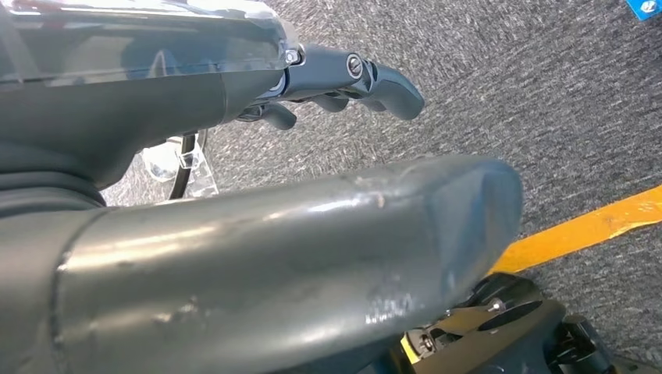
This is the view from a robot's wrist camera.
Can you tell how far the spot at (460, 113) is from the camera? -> ~12.9 inches
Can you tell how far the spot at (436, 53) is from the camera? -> ~13.4 inches
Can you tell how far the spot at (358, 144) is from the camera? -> ~15.0 inches
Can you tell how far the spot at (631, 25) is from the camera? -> ~10.5 inches
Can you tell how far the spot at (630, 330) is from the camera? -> ~10.3 inches
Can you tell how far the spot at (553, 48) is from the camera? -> ~11.5 inches
